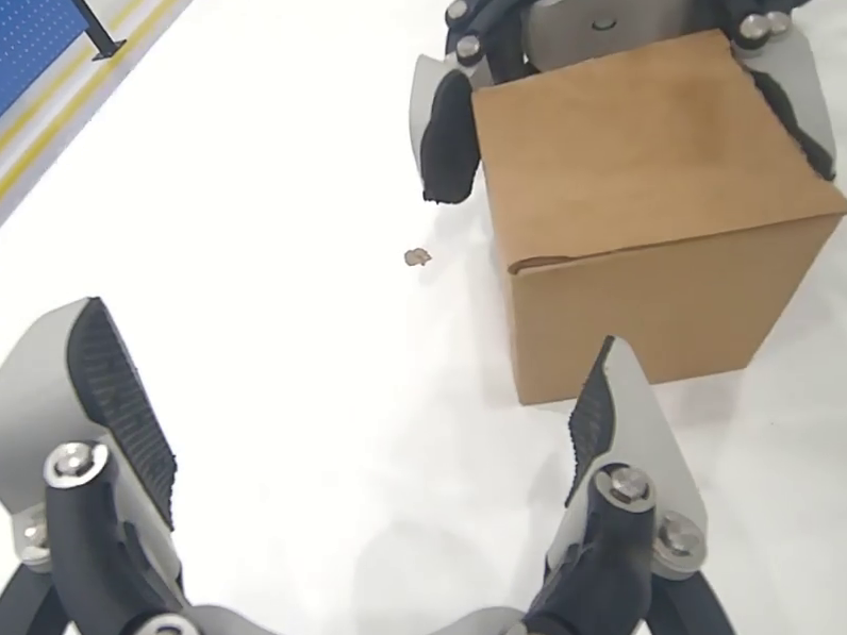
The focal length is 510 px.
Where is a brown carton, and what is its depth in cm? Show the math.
Position in the image: (658, 210)
Edge pixels: (496, 239), (828, 182)
Apparent size = √((828 − 496)² + (239 − 182)²) = 337 px
True size ≈ 8.0 cm
Distance from the camera = focal length × true size ÷ apparent size = 510 × 8.0 ÷ 337 = 12.1 cm
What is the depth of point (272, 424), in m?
0.222
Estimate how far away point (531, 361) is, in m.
0.165
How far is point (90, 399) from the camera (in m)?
0.092
